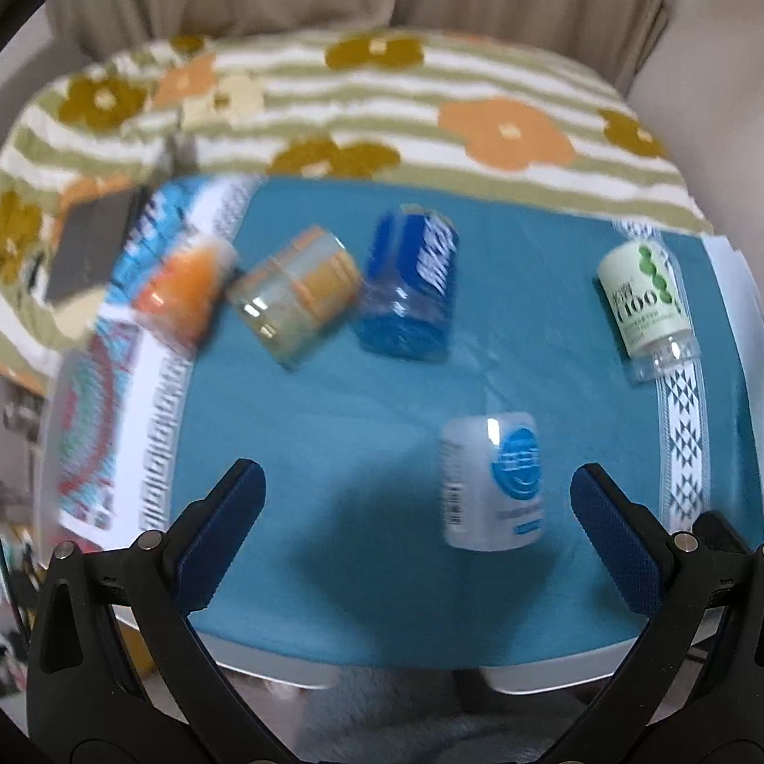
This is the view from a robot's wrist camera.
When a scanner sweeps this picture from top to bottom, does it reach the blue round logo earlier than the blue bottle at 408,295? Format: JSON
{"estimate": "no"}
Answer true or false: the blue round logo would be the shorter one if set beside the blue bottle at 408,295. Format: JSON
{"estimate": "true"}
If paint floods the photo upward from the bottom, does the blue round logo stay clear of it longer than the blue bottle at 408,295? Format: JSON
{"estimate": "no"}
If a gripper carried one of them right in front of its camera, which would leave more of the scene visible, the blue bottle at 408,295 or the blue round logo? Format: JSON
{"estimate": "the blue round logo"}
